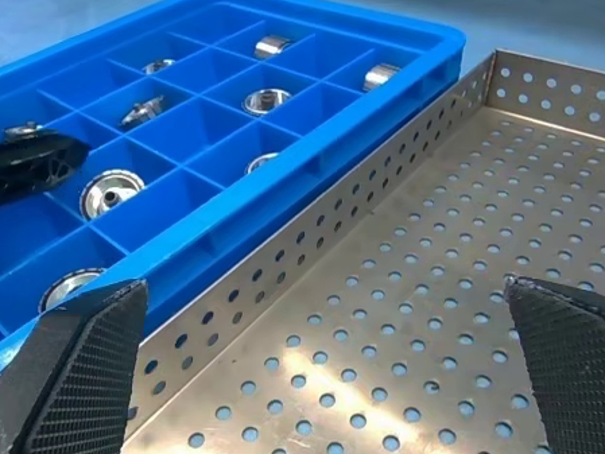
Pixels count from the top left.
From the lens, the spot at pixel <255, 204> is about 25.9 cm away.
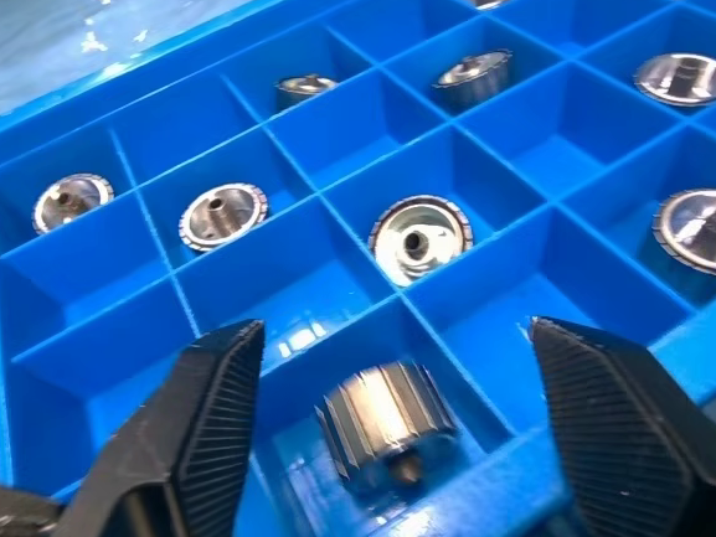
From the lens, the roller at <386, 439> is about 12.5 cm away.
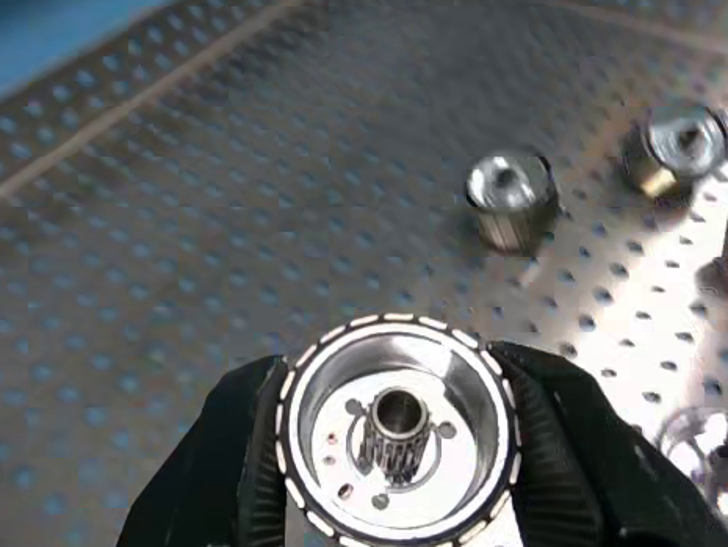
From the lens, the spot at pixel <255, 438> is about 8.0 cm away.
